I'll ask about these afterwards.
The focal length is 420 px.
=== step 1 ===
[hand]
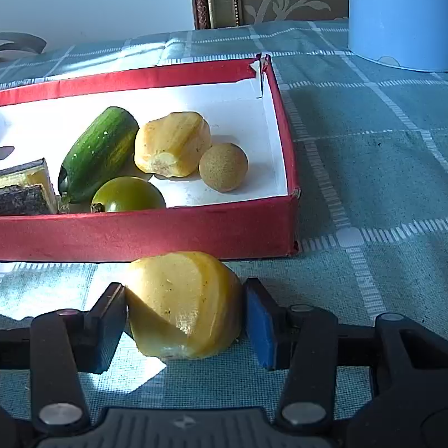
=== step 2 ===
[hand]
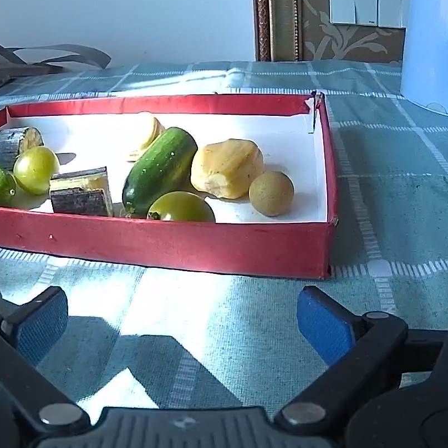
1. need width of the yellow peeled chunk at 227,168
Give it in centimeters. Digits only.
4.8
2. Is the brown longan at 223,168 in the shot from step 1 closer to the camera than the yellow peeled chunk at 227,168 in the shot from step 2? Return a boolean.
true
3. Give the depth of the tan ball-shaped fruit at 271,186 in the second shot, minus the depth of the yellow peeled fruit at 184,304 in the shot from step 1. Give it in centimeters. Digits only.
11.3
